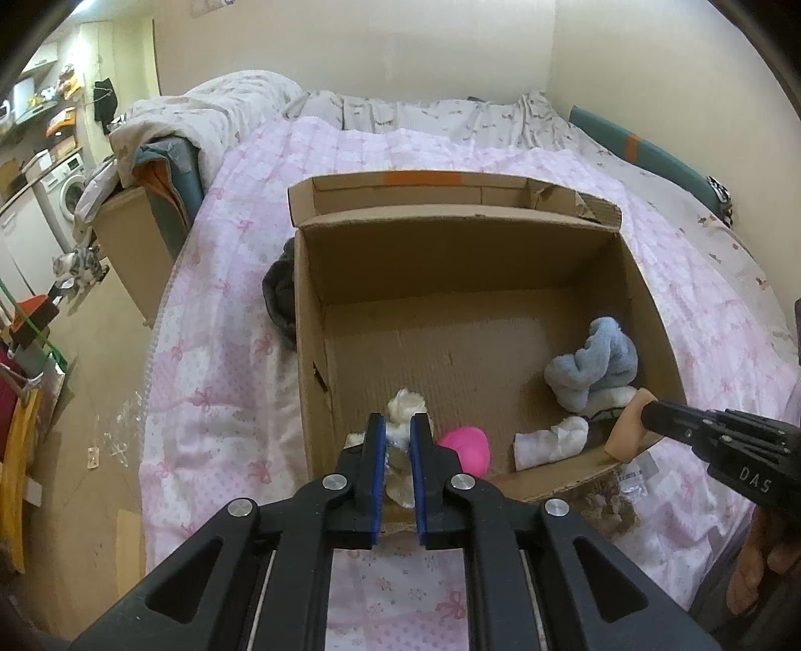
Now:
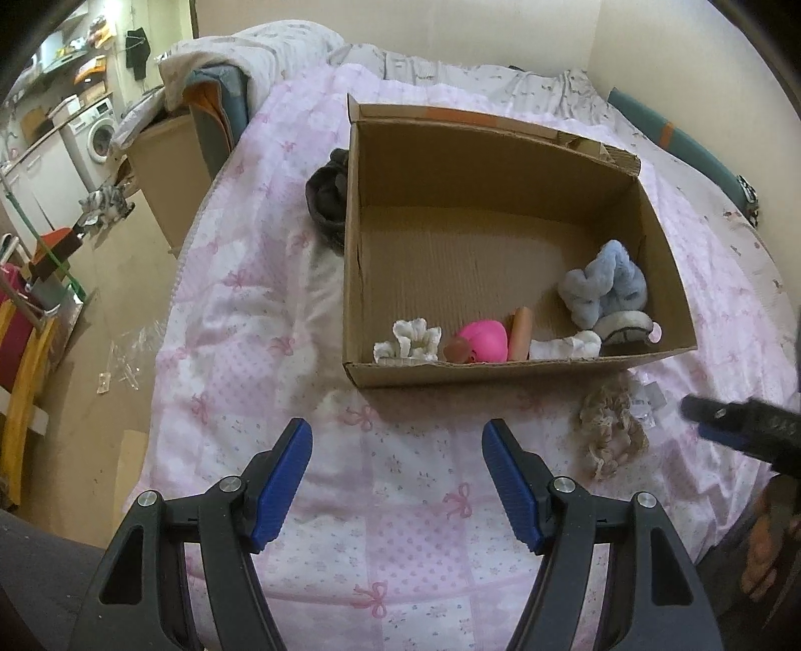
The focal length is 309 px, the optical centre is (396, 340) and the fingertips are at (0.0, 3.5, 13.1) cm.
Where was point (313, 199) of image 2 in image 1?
[271, 298]
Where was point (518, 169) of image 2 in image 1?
[489, 250]
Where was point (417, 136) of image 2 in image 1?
[368, 233]
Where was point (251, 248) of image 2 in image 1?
[213, 360]
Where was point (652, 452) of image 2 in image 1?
[644, 523]
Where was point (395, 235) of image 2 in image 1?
[361, 337]
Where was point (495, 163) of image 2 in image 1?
[463, 249]
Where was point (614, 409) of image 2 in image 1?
[604, 494]
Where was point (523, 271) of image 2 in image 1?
[502, 357]
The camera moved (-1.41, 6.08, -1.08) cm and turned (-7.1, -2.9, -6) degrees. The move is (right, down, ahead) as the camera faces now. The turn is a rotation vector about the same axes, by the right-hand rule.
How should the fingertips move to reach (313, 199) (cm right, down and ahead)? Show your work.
Match in image 1: (271, 298)
Lens distortion: too large to triangulate
Depth ≈ 29.4 cm
Right of the camera ≈ -8.8 cm
Down from the camera ≈ -15.0 cm
From the fingertips = (right, down, depth) - fingertips = (-8.8, -15.0, 29.4) - (0.0, 3.5, 13.1) = (-8.8, -18.5, 16.3) cm
Between the fingers? no
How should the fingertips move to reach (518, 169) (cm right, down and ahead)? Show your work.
Match in image 1: (489, 250)
Lens distortion: too large to triangulate
Depth ≈ 23.1 cm
Right of the camera ≈ 10.9 cm
Down from the camera ≈ -15.5 cm
From the fingertips = (right, down, depth) - fingertips = (10.9, -15.5, 23.1) - (0.0, 3.5, 13.1) = (10.9, -19.0, 10.0) cm
Between the fingers? no
